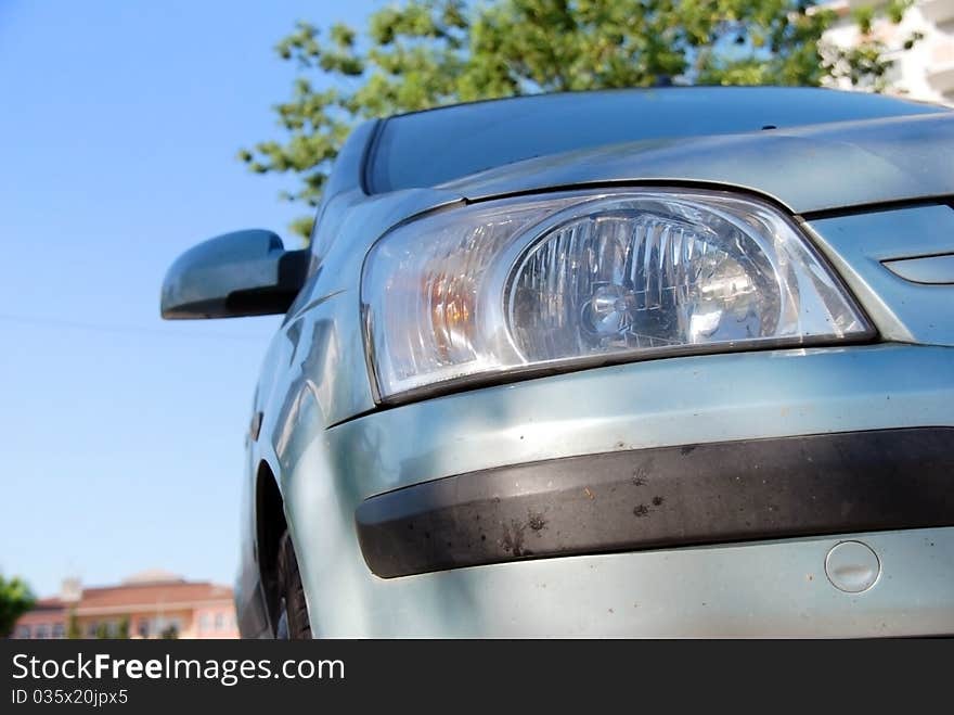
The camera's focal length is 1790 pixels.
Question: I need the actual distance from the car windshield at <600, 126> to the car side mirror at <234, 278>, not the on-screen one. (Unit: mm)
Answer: approx 613 mm

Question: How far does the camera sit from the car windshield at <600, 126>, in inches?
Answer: It's 109.8 in away.

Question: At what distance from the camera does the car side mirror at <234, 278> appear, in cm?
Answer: Somewhere near 273.9 cm.

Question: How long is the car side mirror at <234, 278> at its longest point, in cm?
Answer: 23.0 cm.

